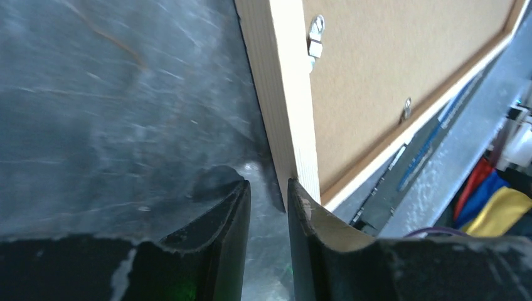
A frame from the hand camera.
the wooden rail at 279,94 left-right offset (centimeters)	0.6 right
the wooden rail at 279,94 observed depth (centimeters)	11.5
